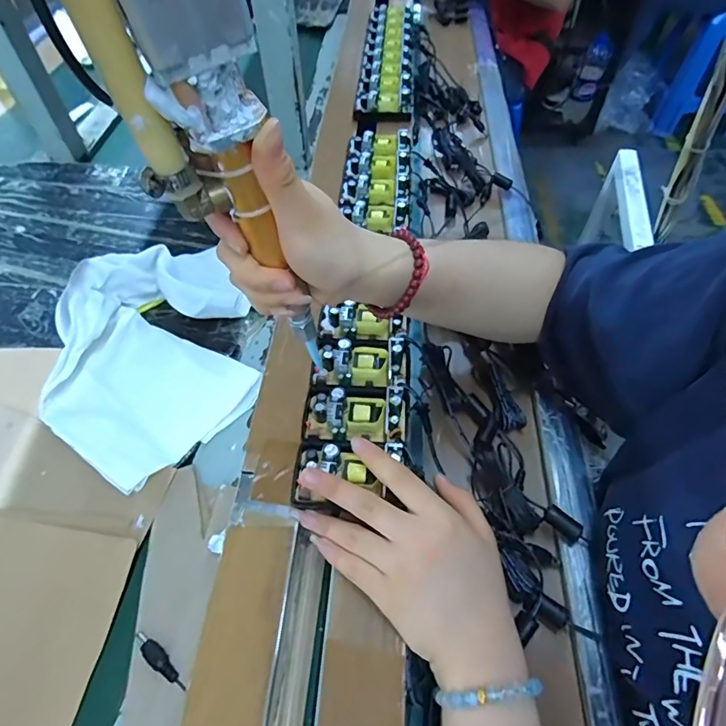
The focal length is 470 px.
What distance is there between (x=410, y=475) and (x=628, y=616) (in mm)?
153

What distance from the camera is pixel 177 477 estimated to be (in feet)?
1.280

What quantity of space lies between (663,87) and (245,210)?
2642 mm

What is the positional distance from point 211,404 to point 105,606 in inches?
6.83

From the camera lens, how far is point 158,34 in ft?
0.534

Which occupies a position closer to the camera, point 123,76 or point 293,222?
point 123,76

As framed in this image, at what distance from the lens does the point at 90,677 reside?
1.052ft

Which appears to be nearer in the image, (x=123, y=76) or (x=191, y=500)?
(x=123, y=76)

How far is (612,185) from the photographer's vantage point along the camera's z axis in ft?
2.435

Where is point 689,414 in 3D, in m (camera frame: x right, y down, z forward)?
(0.187, 0.029, 0.267)

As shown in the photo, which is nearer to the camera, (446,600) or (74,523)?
(446,600)

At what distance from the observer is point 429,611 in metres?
0.272

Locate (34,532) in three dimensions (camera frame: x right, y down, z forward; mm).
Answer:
(-261, 135, 370)

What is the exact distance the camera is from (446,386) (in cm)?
43.8

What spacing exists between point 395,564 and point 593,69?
2.146 m

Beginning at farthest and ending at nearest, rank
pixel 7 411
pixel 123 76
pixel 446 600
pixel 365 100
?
pixel 365 100 → pixel 7 411 → pixel 446 600 → pixel 123 76

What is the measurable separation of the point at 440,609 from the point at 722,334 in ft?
0.704

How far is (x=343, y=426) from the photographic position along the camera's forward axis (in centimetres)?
35.1

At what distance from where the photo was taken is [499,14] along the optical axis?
1.215 meters

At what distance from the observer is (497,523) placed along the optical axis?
1.189 feet

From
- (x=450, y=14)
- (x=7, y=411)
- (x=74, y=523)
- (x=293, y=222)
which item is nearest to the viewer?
(x=293, y=222)

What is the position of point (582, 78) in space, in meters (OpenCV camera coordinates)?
(0.859, -1.113, 1.825)

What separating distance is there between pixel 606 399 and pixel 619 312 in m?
0.076
